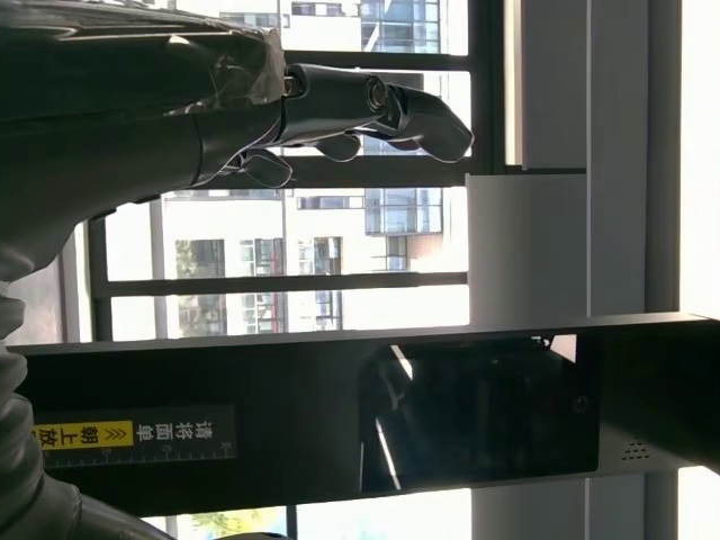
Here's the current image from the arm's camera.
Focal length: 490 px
Give me the range from the camera to the spot at pixel (394, 295). Measure in meters. No need to be exact.

2.1 m.

What's the as-the-crow-flies distance from the spot at pixel (134, 269) to the spot at pixel (623, 487)? Measure in meters. No need to be exact.

2.2 m.

What is the direct line distance between the spot at pixel (533, 308) and the spot at pixel (475, 250)? Measure in meters. No need to be exact.

0.3 m.

What's nearer the camera in this picture, the spot at pixel (530, 388) or the spot at pixel (623, 487)?

The spot at pixel (530, 388).

I want to know how far the spot at pixel (134, 269) is from the camera. Measure in meters. No need to be exact.

2.0 m.

